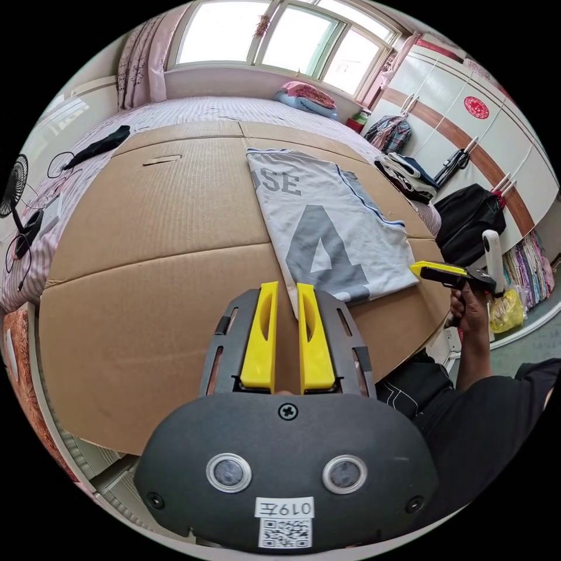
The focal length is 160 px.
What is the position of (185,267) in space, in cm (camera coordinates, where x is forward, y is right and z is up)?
(28.1, -18.7, 3.3)

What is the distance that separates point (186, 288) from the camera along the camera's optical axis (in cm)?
26.6

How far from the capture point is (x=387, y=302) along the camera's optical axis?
0.393 metres

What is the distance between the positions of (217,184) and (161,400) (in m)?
0.522

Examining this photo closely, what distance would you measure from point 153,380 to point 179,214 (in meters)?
0.352

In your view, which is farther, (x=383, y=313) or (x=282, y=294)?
(x=383, y=313)

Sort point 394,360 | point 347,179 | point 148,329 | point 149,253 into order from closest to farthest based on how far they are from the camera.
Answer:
1. point 148,329
2. point 149,253
3. point 394,360
4. point 347,179

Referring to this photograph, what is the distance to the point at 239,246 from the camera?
0.335 metres

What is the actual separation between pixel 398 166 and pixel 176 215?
147.0 centimetres

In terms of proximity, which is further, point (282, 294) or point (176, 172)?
point (176, 172)

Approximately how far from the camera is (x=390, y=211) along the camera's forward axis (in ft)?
2.079

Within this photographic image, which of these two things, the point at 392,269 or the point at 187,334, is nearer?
the point at 187,334

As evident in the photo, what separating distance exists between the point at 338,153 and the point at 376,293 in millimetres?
991

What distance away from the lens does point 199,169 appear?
422 mm

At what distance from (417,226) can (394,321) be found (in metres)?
0.672

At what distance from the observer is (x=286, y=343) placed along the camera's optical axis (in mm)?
287

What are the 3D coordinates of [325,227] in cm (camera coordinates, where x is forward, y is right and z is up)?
(41.7, 11.0, 15.2)

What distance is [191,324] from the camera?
0.805 feet

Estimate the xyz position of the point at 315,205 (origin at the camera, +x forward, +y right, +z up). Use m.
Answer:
(0.448, 0.092, 0.232)

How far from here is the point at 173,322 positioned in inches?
9.33

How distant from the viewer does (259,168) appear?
44.2 cm

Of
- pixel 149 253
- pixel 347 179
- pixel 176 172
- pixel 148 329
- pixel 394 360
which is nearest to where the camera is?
pixel 148 329

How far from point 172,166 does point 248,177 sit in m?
0.284
